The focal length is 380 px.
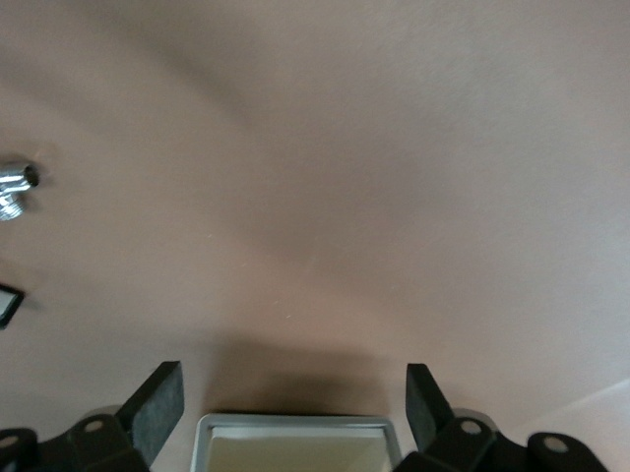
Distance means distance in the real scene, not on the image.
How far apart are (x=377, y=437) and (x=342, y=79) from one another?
0.514 meters

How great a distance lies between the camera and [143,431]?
0.386 ft

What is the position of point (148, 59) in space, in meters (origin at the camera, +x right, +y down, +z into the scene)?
(-0.101, -0.108, 0.226)

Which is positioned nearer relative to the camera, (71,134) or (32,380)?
(71,134)

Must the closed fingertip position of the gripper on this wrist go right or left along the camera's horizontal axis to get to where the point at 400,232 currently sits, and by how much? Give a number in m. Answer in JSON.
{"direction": "right", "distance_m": 0.082}

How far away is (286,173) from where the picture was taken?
284 millimetres

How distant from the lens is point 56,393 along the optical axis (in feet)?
1.484

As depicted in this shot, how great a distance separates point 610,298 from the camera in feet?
1.385

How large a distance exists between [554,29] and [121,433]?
301mm

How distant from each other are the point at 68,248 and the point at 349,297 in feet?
0.830

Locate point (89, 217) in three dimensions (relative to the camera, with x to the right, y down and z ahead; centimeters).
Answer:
(-17.8, -1.7, 29.5)

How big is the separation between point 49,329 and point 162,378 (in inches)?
12.85

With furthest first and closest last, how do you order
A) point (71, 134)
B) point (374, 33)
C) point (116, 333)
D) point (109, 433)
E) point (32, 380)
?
point (32, 380), point (116, 333), point (71, 134), point (374, 33), point (109, 433)

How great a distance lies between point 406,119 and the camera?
26.5 cm

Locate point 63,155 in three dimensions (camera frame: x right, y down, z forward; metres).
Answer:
(-0.175, -0.058, 0.260)

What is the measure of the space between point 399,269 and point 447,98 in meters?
0.163

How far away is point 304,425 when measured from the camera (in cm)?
52.8

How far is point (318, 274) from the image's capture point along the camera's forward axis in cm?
35.8

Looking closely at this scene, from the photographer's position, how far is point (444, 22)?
226mm

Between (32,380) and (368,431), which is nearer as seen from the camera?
(32,380)

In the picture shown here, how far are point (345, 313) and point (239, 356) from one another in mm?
135

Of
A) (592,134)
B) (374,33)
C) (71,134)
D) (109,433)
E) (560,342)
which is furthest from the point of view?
(560,342)

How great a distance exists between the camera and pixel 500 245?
35.3cm

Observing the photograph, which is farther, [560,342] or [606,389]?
[606,389]

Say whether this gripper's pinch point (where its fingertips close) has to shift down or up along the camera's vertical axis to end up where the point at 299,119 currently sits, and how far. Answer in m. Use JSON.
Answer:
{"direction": "up", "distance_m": 0.144}

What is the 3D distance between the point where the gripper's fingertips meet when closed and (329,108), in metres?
0.176

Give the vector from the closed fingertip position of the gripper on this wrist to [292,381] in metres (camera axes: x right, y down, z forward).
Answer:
(-0.021, 0.115, 0.315)
